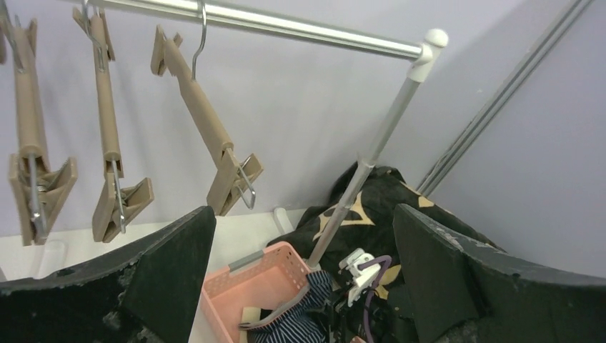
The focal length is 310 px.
I'd like the distance from the camera to point (141, 45). Measure in centimeters. -> 44.5
I'd like the distance from the camera to point (98, 23). Measure in centimeters. -> 30.0
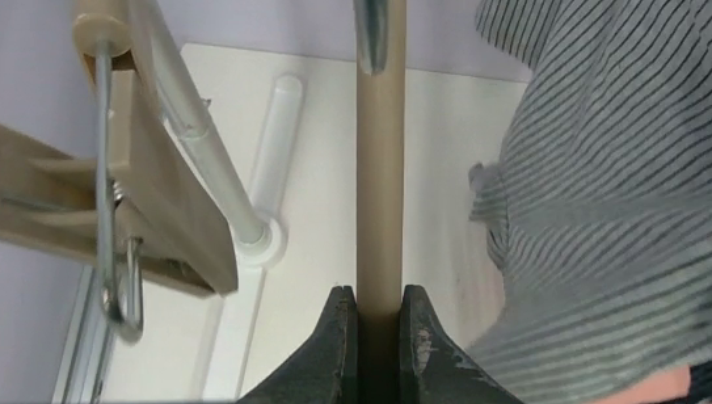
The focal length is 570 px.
I'd like the distance from the camera to point (298, 312). Measure in centimeters. -> 56.6
I'd like the distance from the camera to point (226, 46). Measure in centimeters. -> 66.2
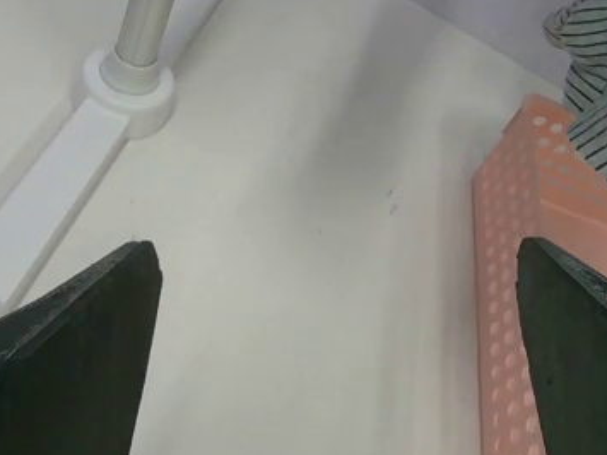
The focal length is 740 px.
I'd like the distance from the camera to point (52, 185). Measure in centimeters. -> 40.1
I'd like the distance from the camera to point (373, 289). Measure in centimeters. -> 46.4
